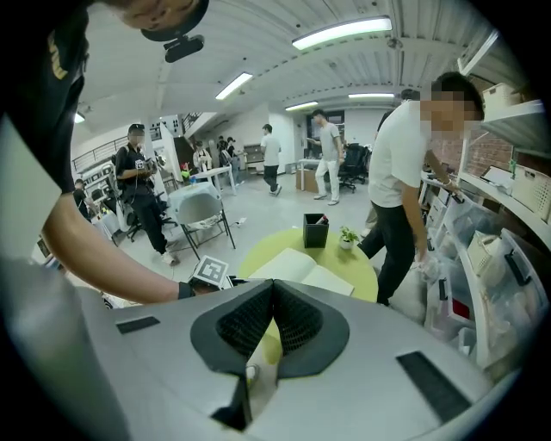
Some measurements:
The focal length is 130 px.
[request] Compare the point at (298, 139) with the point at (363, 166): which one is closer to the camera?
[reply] The point at (363, 166)
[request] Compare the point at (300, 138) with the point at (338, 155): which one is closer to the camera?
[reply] The point at (338, 155)
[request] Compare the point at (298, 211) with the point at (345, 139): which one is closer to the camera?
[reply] The point at (298, 211)
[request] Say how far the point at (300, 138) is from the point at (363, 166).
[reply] Approximately 3.14 metres
